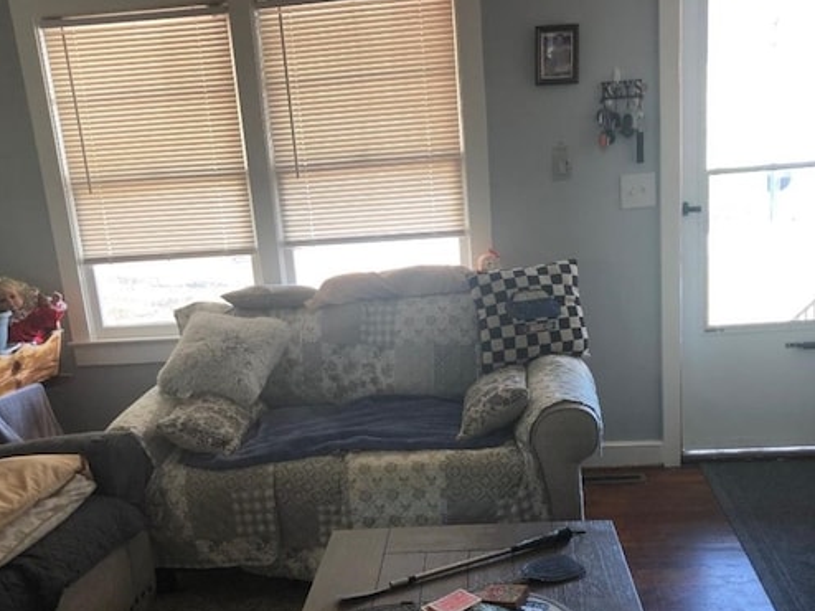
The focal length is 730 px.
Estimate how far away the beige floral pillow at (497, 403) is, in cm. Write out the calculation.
Edge pixels: (523, 367), (459, 441)
True size ~ 29.9 cm
Size in the image = sqrt((523 - 459)**2 + (441 - 367)**2) = 98 px
Distance = focal length * true size / size in the image = 730 * 29.9 / 98 = 222.7 cm
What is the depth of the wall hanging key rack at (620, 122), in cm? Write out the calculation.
Edge pixels: (638, 78), (636, 162)
True size ~ 33.5 cm
Size in the image = sqrt((638 - 636)**2 + (162 - 78)**2) = 84 px
Distance = focal length * true size / size in the image = 730 * 33.5 / 84 = 291.1 cm
